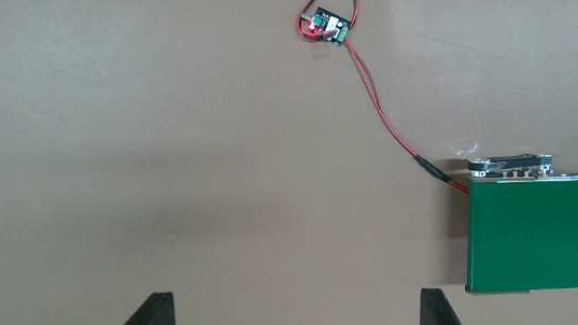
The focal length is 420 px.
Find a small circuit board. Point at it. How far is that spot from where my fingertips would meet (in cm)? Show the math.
Where the fingertips would meet: at (300, 300), depth ≈ 16.4 cm
Small circuit board: at (324, 22), depth ≈ 55.5 cm
Forward = object depth − fingertip depth = 55.5 − 16.4 = 39.1 cm
Right of the fingertips ≈ 0.8 cm
Down from the fingertips ≈ -22.3 cm
Distance = √(forward² + right² + down²) = √(39.1² + 0.8² + (-22.3)²) = 45.0 cm
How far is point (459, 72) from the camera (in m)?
0.578
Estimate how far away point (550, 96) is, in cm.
58.5
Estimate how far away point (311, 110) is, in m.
0.581
